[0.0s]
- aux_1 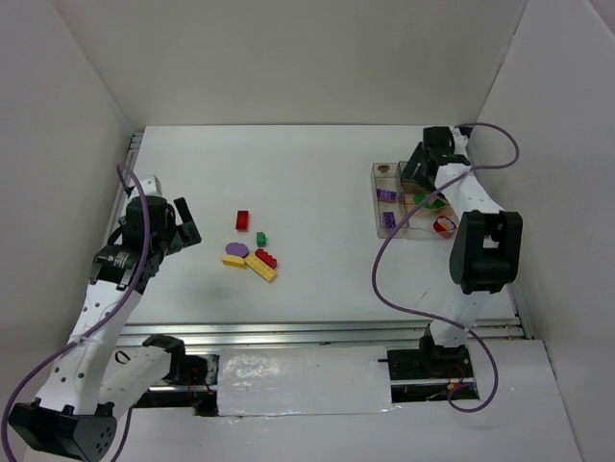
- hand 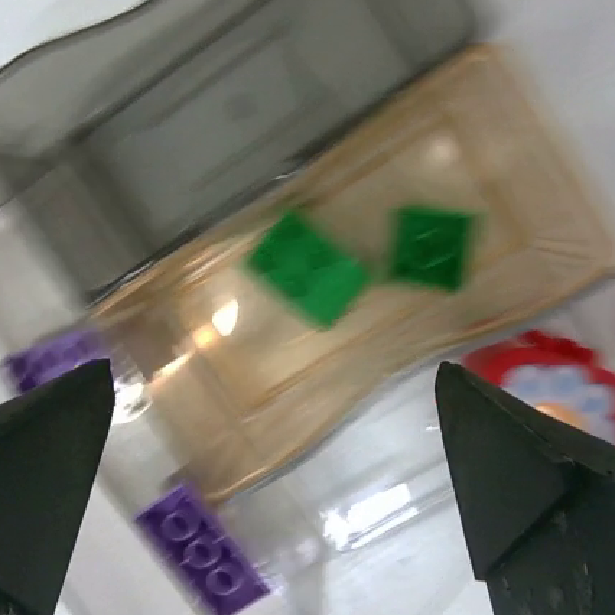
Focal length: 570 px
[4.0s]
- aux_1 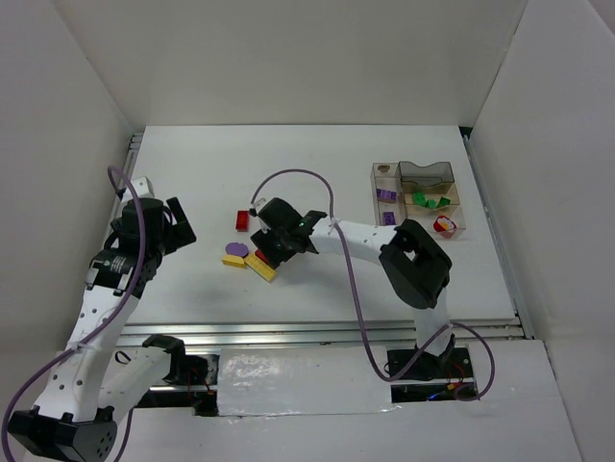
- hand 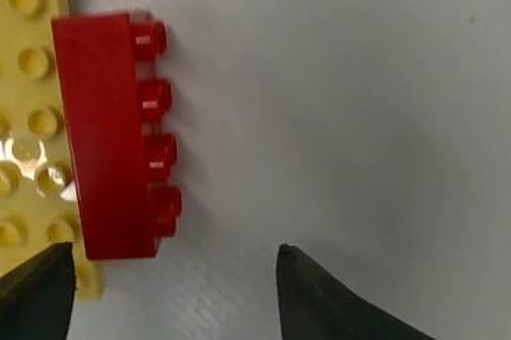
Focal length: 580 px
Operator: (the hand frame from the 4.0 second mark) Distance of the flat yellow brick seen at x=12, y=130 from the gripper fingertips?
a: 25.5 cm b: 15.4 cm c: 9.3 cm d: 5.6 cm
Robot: d
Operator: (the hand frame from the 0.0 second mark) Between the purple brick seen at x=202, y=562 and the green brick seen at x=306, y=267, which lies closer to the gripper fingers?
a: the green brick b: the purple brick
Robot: a
